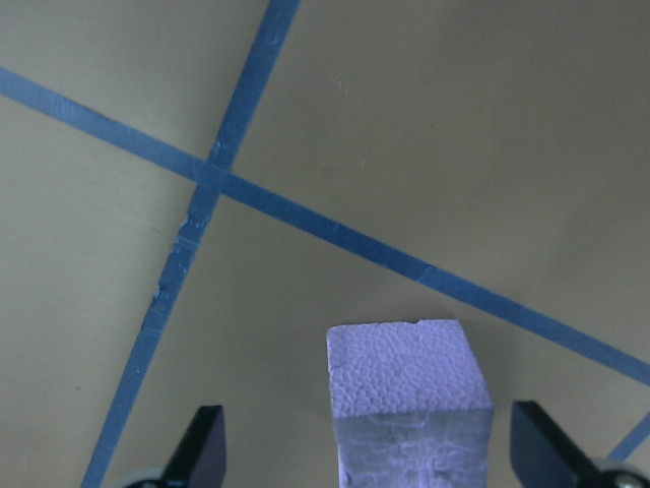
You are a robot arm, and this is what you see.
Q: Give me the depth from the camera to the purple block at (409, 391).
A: ~16.8 cm
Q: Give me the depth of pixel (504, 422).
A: ~23.5 cm
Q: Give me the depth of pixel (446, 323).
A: ~20.7 cm
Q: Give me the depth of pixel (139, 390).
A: ~23.2 cm
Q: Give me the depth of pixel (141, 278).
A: ~20.9 cm
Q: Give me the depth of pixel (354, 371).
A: ~18.2 cm
